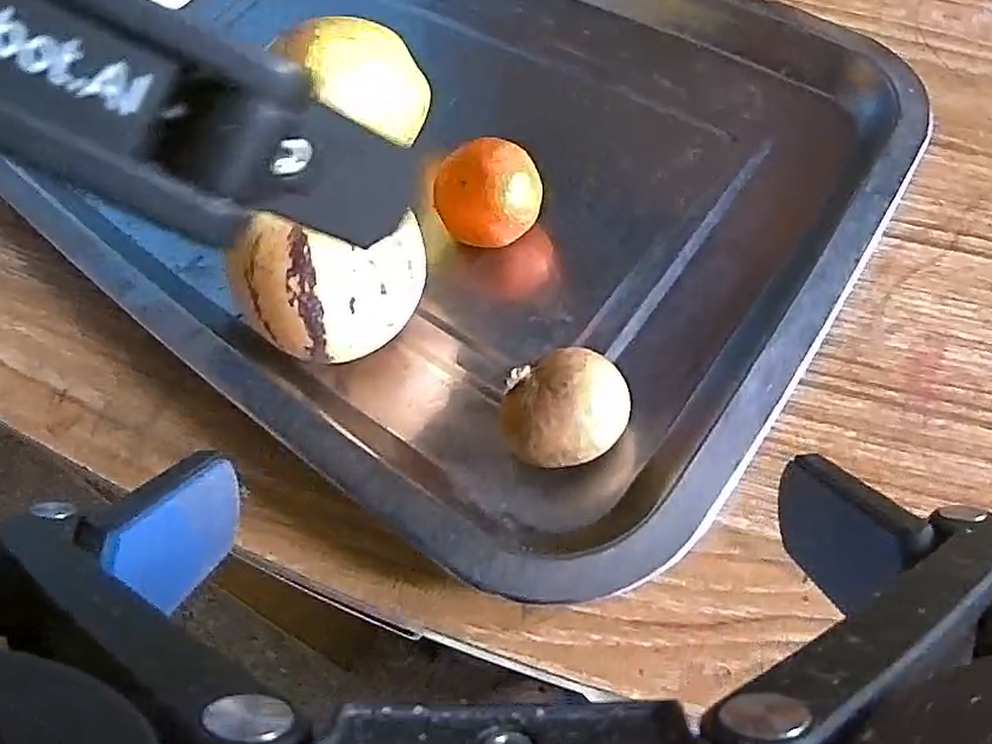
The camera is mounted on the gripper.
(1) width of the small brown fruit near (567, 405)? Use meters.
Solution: Something like 0.03 meters.
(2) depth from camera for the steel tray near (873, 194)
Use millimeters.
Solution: The depth is 219 millimeters.
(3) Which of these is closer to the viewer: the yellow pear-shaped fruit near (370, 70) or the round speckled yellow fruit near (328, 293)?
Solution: The round speckled yellow fruit.
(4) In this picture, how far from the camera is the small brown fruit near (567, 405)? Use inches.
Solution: 7 inches from the camera.
